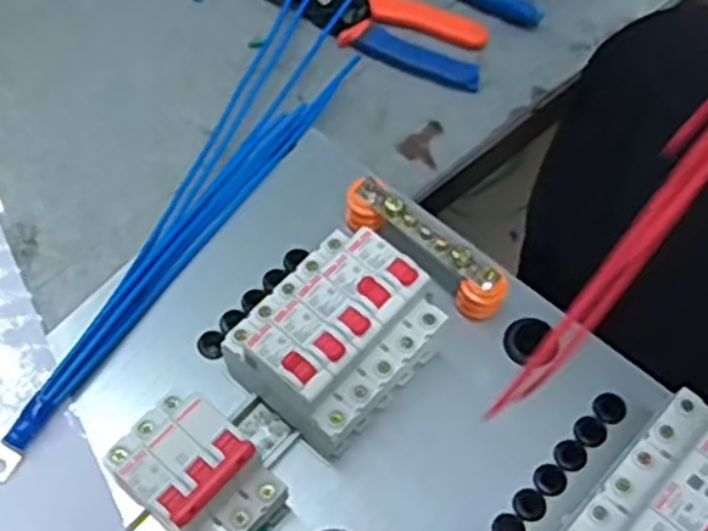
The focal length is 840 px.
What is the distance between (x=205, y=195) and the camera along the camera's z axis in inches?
20.67

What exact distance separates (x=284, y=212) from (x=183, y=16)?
0.174 m

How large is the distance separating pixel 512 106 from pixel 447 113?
4.6 cm

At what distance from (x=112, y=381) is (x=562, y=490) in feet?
0.827

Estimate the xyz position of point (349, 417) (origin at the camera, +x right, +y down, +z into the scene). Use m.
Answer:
(-0.003, 0.076, 0.409)

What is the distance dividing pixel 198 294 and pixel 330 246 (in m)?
0.090

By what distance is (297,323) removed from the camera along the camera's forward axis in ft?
1.332

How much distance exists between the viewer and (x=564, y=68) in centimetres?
61.6

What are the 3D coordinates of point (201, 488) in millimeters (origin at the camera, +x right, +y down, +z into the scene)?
(-68, 100, 357)

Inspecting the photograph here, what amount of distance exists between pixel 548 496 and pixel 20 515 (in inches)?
11.03

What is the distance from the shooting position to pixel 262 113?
0.560 metres

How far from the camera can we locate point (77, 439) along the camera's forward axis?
435 millimetres

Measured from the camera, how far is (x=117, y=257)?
19.81 inches

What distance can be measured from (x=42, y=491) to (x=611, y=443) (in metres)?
0.308

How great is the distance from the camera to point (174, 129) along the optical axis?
552 millimetres

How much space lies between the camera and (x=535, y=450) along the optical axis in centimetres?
45.6

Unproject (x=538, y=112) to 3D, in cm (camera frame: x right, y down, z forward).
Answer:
(12.0, -9.8, 59.2)

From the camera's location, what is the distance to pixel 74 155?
1.766ft
